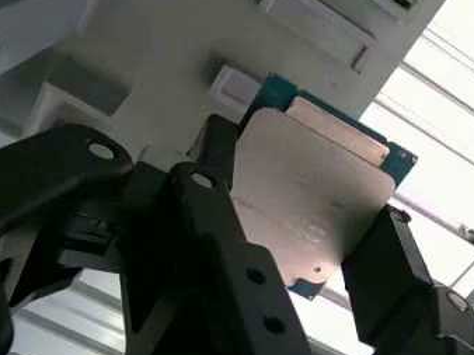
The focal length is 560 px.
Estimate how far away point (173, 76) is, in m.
0.28
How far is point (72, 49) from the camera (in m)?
0.28
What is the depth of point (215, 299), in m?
0.08
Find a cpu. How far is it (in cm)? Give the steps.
Position in the image: (317, 198)
Endpoints: (236, 145), (365, 231)
Span in the image = sqrt((365 - 236)^2 + (231 - 145)^2) = 155 px
Physical span: about 4.1 cm
Depth = focal length * physical span / span in the image = 560 * 4.1 / 155 = 14.8 cm
